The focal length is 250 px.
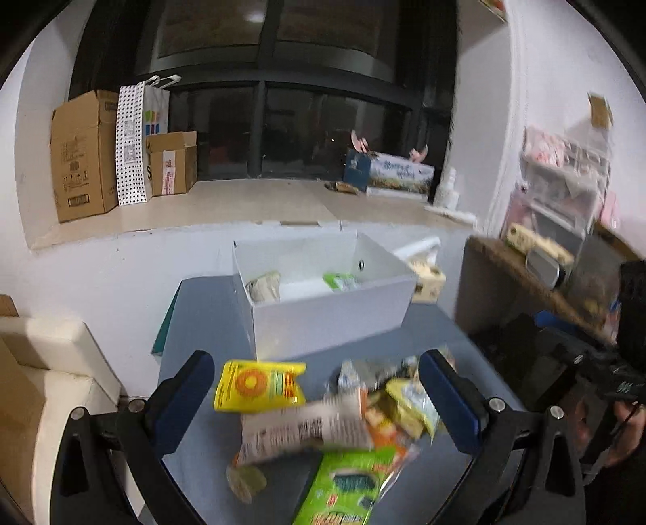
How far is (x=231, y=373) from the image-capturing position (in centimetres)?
32.9

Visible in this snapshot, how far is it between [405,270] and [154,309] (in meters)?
0.612

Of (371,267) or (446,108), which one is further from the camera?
(446,108)

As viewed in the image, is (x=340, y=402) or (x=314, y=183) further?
(x=314, y=183)

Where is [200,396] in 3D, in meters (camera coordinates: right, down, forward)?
(-0.049, 0.049, 0.087)

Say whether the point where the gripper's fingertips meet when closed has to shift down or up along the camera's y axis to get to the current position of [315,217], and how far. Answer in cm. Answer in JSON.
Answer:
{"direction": "up", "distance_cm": 18.2}

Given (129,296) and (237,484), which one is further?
(129,296)

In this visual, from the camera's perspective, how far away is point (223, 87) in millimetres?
720

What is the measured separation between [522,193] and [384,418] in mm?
894

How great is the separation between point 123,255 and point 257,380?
44.5cm

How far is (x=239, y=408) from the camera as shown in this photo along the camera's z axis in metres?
0.285

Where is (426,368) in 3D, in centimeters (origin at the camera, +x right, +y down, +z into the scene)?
(4.8, 4.0, 9.8)

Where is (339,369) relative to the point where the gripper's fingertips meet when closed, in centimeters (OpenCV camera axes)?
(3.3, 10.6, 24.1)

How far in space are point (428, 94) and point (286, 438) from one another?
1.350 meters

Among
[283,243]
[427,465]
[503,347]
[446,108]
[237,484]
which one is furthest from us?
[503,347]

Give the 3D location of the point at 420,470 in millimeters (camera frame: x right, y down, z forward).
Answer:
(132, 245, 229)

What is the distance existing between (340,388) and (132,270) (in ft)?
1.764

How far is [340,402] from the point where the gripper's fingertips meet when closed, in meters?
0.149

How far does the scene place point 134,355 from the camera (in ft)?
2.000

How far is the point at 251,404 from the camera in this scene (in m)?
0.290

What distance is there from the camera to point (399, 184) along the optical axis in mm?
887

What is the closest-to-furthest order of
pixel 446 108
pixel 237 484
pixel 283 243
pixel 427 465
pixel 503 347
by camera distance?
1. pixel 237 484
2. pixel 427 465
3. pixel 283 243
4. pixel 446 108
5. pixel 503 347

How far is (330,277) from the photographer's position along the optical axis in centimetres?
58.1

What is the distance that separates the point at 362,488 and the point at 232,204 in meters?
0.669

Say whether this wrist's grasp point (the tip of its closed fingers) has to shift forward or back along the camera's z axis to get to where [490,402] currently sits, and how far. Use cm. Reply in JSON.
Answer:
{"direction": "back", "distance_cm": 6.7}

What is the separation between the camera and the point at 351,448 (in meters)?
0.201

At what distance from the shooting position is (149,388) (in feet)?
2.320
